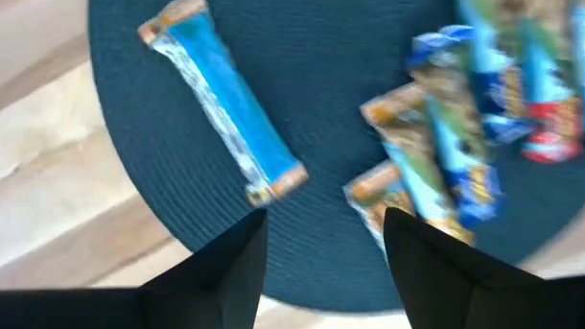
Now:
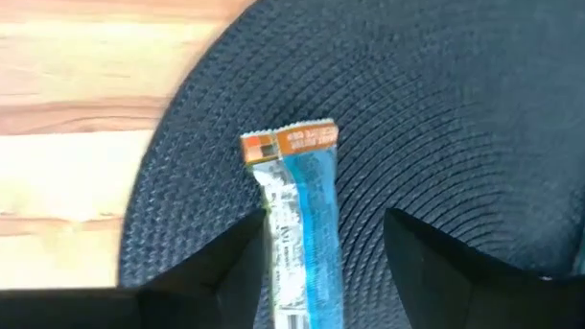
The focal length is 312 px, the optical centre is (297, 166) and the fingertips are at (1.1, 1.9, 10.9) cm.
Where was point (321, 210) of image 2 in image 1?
[206, 51]
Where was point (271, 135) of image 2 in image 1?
[156, 20]
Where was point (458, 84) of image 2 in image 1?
out of view
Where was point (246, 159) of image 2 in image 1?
[146, 42]
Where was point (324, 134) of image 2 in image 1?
[193, 3]
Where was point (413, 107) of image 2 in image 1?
out of view
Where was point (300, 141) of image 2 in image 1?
[176, 14]
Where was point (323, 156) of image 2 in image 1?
[197, 17]
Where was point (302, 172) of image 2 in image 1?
[183, 32]
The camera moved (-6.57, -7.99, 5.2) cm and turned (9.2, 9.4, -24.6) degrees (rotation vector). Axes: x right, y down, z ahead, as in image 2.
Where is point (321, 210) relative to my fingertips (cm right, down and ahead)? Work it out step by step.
Match in image 1: (206, 51)
Lens distortion: small
Corrected for the turn = (206, 51) rotated by (-9.2, -9.4, 24.6) degrees = (202, 62)
Parallax in y = 62 - 210 = -148 px
Pixels from centre = 62 - 166 = -104 px
Depth = (focal length * move down - pixels from centre * move ahead) / parallax = (312 * (-7.99) - (-104) * 5.2) / (-148) = (-2492.88 - (-540.8)) / (-148) = -1952.08 / (-148) = 13.2 cm
Right of the camera = (x - centre x) * depth / focal length = (321 - 297) * 13.2 / 312 = 1.0 cm
Down from the camera = (y - centre y) * depth / focal length = (210 - 166) * 13.2 / 312 = 1.9 cm
From the fingertips = (right, down, depth) - fingertips = (1.0, 1.9, 13.2) - (1.1, 1.9, 10.9) = (-0.1, 0.0, 2.3) cm
Is that point where the fingertips would close? no
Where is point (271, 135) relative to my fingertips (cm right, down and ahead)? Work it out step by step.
Match in image 1: (156, 20)
Lens distortion: small
Corrected for the turn = (156, 20) rotated by (-9.2, -9.4, 24.6) degrees = (170, 13)
Parallax in y = 13 - 135 = -122 px
Pixels from centre = 13 - 166 = -153 px
Depth = (focal length * move down - pixels from centre * move ahead) / parallax = (312 * (-7.99) - (-153) * 5.2) / (-122) = (-2492.88 - (-795.6)) / (-122) = -1697.28 / (-122) = 13.9 cm
Right of the camera = (x - centre x) * depth / focal length = (271 - 297) * 13.9 / 312 = -1.2 cm
Down from the camera = (y - centre y) * depth / focal length = (135 - 166) * 13.9 / 312 = -1.4 cm
From the fingertips = (right, down, depth) - fingertips = (-1.2, -1.4, 13.9) - (1.1, 1.9, 10.9) = (-2.3, -3.3, 3.0) cm
Is that point where the fingertips would close? no
